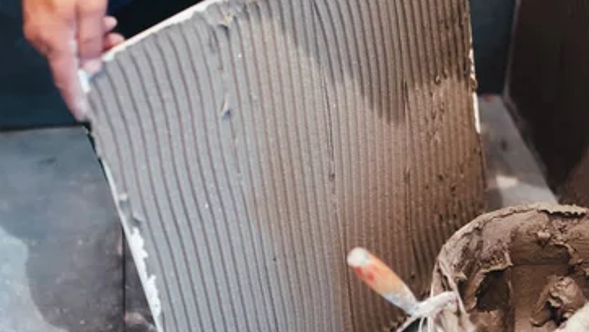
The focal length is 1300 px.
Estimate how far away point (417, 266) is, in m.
1.795
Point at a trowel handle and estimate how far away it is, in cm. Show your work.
Location: (383, 280)
Edge pixels: (350, 253), (415, 310)
Size in pixels = √((415 - 350)² + (310 - 253)²) = 86 px
Actual size ≈ 9.0 cm
Depth = focal length · actual size / size in pixels = 1300 · 9.0 / 86 = 136.0 cm
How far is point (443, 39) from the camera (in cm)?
171.9
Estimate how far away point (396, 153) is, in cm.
167.6
